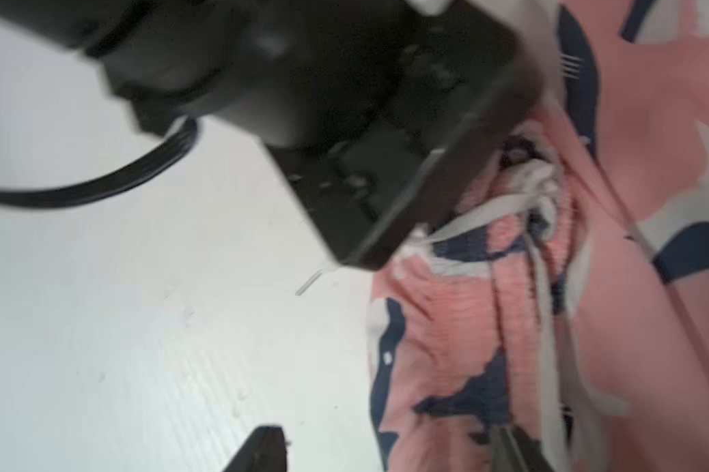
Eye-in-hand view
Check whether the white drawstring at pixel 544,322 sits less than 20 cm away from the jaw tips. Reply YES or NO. YES
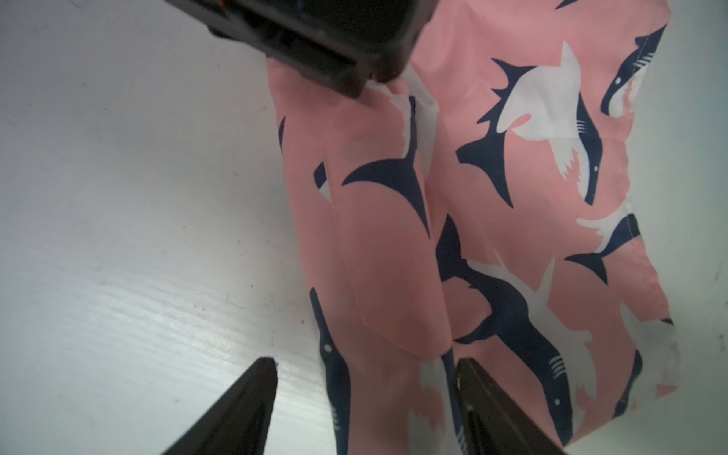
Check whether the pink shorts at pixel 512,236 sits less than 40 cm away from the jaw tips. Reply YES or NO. YES
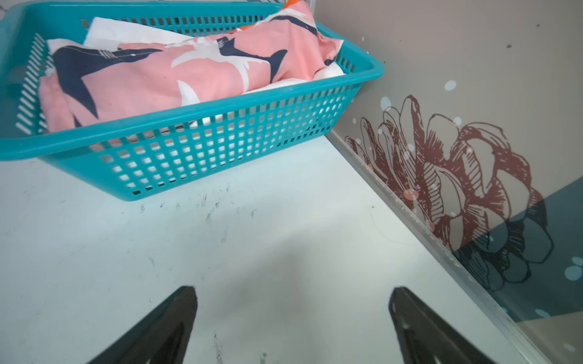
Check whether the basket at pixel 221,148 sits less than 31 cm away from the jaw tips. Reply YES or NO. YES
